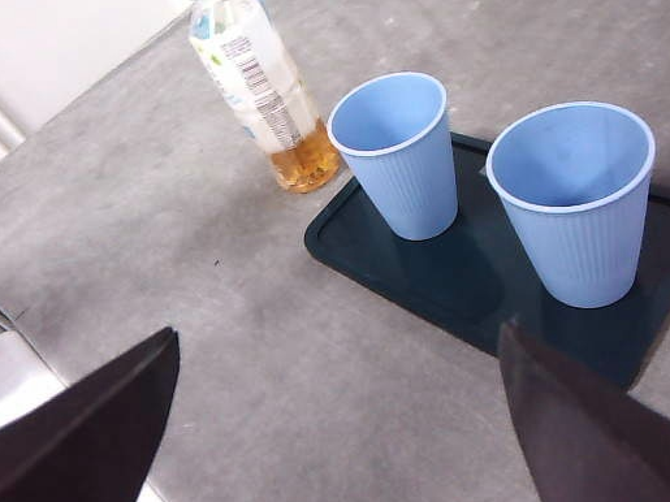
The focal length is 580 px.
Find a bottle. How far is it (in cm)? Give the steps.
Position in the image: (233, 37)
Endpoints: (227, 104), (294, 65)
Apparent size = √((294 - 227)² + (104 - 65)²) = 78 px
True size ≈ 6.0 cm
Depth = focal length × true size / apparent size = 580 × 6.0 / 78 = 44.6 cm
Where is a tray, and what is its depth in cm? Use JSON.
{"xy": [467, 280], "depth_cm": 40.5}
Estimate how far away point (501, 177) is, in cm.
33.0
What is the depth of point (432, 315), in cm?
39.4
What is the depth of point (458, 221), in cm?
44.2
